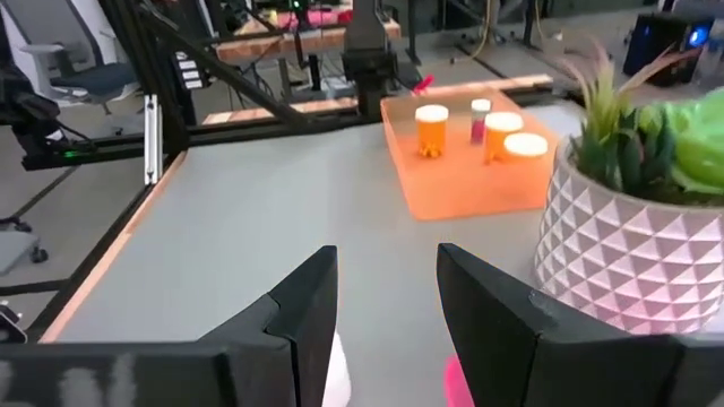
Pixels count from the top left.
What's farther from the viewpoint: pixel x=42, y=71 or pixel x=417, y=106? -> pixel x=42, y=71
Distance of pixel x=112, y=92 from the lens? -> 2.872 m
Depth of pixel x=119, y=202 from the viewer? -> 0.566 m
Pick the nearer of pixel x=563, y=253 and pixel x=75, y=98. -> pixel x=563, y=253
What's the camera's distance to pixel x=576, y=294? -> 0.277 m
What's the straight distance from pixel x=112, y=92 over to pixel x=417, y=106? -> 3.120 m
